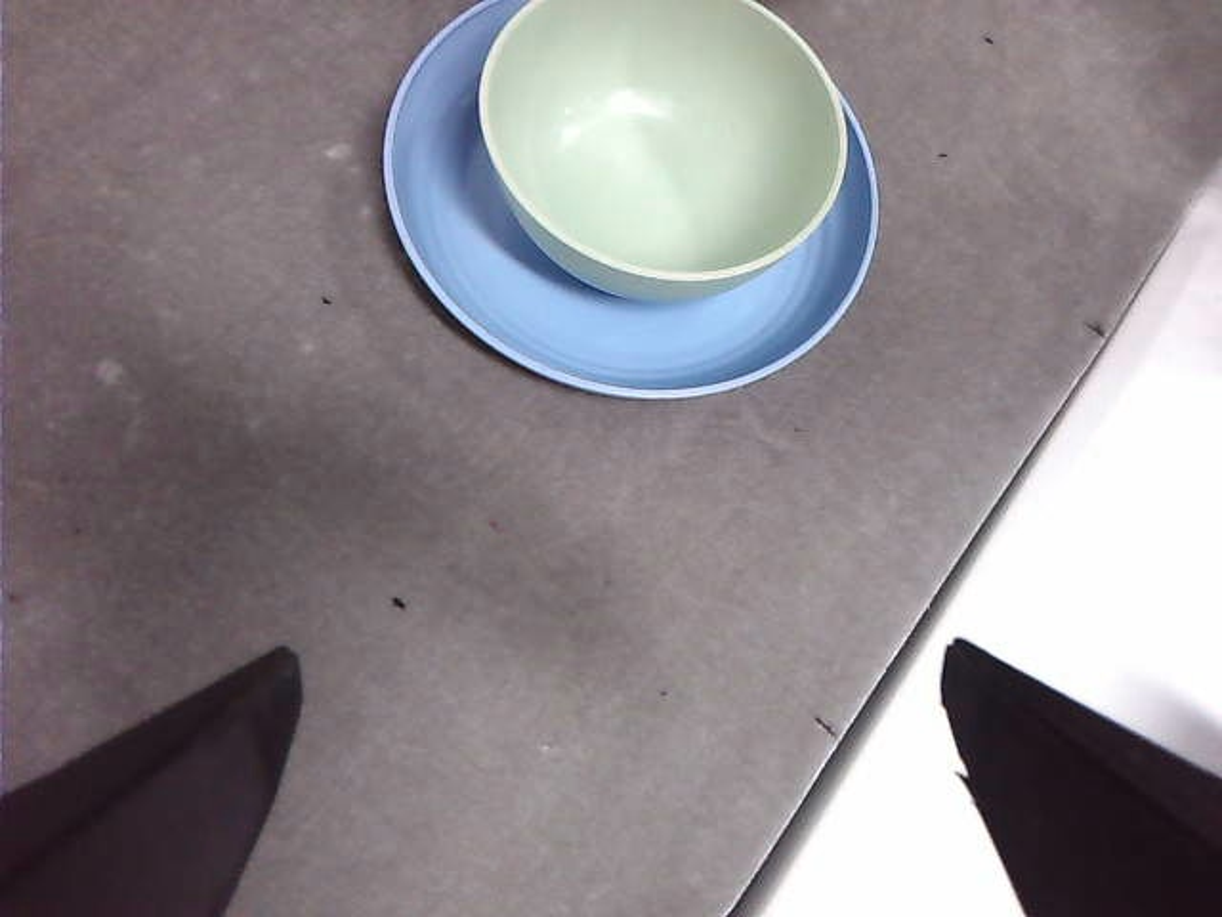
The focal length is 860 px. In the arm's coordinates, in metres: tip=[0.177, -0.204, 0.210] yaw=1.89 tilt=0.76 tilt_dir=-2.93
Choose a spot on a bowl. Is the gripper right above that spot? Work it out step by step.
Bowl: at (659, 134)
Spot straight below the gripper: (573, 762)
Error right in the picture ~ 0.032 m
Error up in the picture ~ 0.257 m
Picture right, in the arm's axes = (cos(yaw), sin(yaw)) = (cos(1.89), sin(1.89)) = (-0.314, 0.949)
Picture up, in the arm's axes = (-sin(yaw), cos(yaw)) = (-0.949, -0.314)
Move = error right * picture right + error up * picture up = 0.032 * (-0.314, 0.949) + 0.257 * (-0.949, -0.314) = (-0.254, -0.050) m
Target = tip + move = (0.177, -0.204) + (-0.254, -0.050) = (-0.077, -0.254) m
Distance to move = sqrt((-0.254)**2 + (-0.050)**2) = 0.259 m
Lined up (within 0.02 m)? 0.259 >= 0.02, so no
